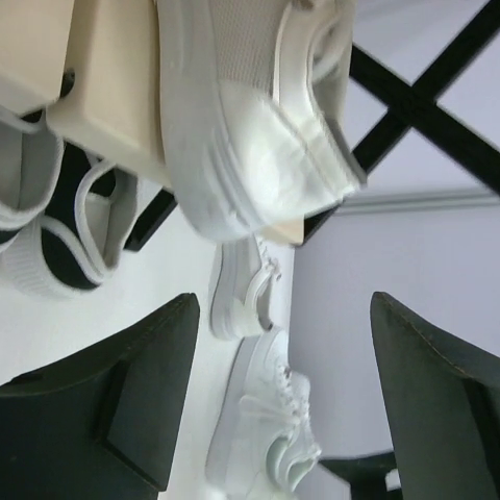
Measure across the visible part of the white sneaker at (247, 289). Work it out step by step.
True span ≈ 9.3 cm
Edges: (211, 283), (270, 293)
Span in pixels = √((270 - 211)² + (293 - 283)²) = 60 px
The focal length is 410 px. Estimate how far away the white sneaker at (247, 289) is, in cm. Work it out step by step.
Distance = focal length × true span / span in pixels = 410 × 9.3 / 60 = 63.6 cm
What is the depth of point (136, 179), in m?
0.348
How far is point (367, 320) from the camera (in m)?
0.886
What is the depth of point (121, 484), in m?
0.083
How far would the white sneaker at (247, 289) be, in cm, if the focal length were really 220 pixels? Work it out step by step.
Distance = focal length × true span / span in pixels = 220 × 9.3 / 60 = 34.1 cm
